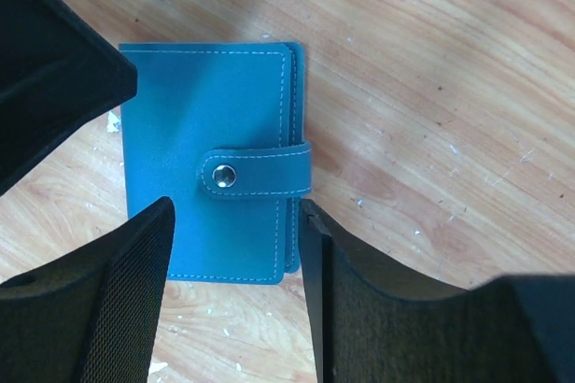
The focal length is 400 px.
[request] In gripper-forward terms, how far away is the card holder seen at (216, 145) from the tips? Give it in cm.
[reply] For the fingertips to be even with the card holder seen at (216, 145), the arm must advance 3 cm.
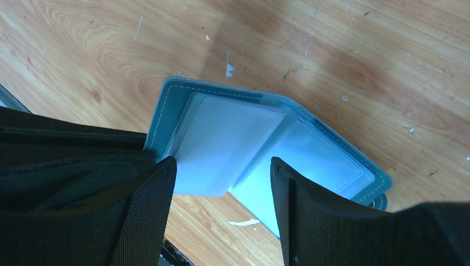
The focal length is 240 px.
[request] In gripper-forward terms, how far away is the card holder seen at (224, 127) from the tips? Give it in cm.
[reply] For the fingertips to be even with the card holder seen at (224, 127), the arm must advance 1 cm.
